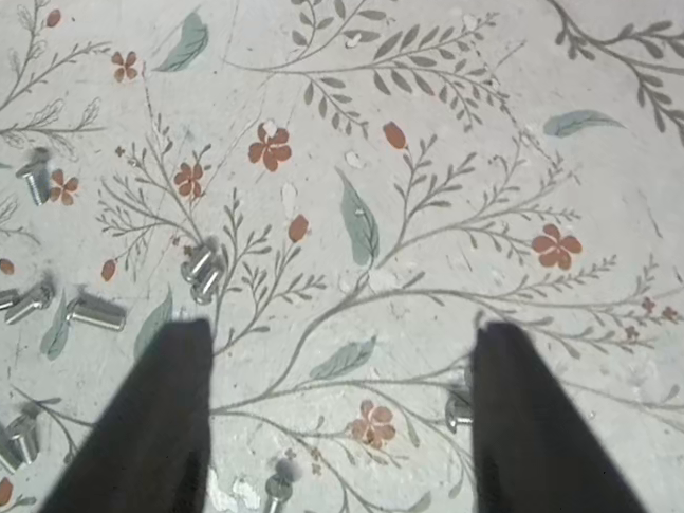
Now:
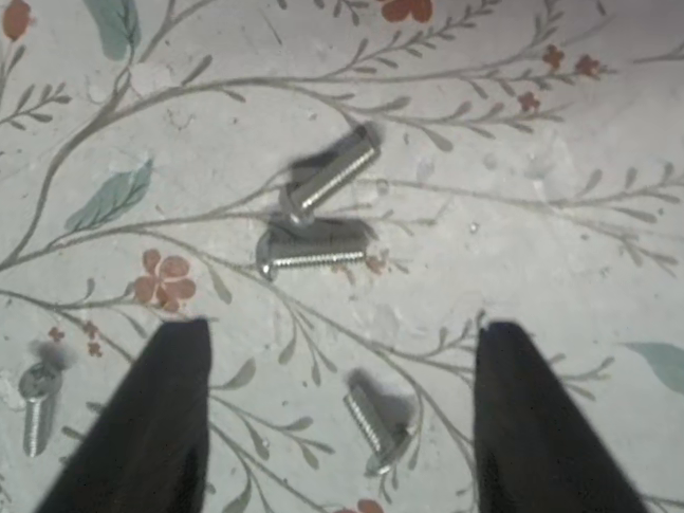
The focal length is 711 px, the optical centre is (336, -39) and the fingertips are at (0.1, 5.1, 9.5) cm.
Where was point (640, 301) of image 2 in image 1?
out of view
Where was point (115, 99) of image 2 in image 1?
[356, 291]
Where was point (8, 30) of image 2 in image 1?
[292, 235]
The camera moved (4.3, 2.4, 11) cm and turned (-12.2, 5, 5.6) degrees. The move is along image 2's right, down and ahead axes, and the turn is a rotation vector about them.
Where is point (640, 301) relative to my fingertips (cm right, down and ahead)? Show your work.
In image 1: out of view, so can't triangulate
Depth by eye ≈ 14.6 cm
Right of the camera ≈ 6.2 cm
Down from the camera ≈ 6.5 cm
Offset = (right, down, depth) − fingertips = (6.2, 6.5, 14.6) − (0.1, 5.1, 9.5) = (6.1, 1.4, 5.1) cm
Between the fingers? no
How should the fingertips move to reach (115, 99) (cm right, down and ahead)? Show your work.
In image 1: (356, 291)
Lens distortion: small
With the camera's turn undone = (356, 291) rotated by (12.2, -5, -5.6) degrees = (317, 121)
Shift in x = 317 − 115 = 202 px
Pixels from centre = 317 − 336 = -19 px
Depth = (focal length × move right − pixels from centre × move ahead) ÷ shift = (711 × 4.3 − (-19) × 11) ÷ 202 = (3057.3 − (-209)) ÷ 202 = 3266.3 ÷ 202 = 16.2 cm
Right of the camera ≈ -5.0 cm
Down from the camera ≈ 2.9 cm
Offset = (right, down, depth) − fingertips = (-5.0, 2.9, 16.2) − (0.1, 5.1, 9.5) = (-5.1, -2.2, 6.7) cm
Between the fingers? no
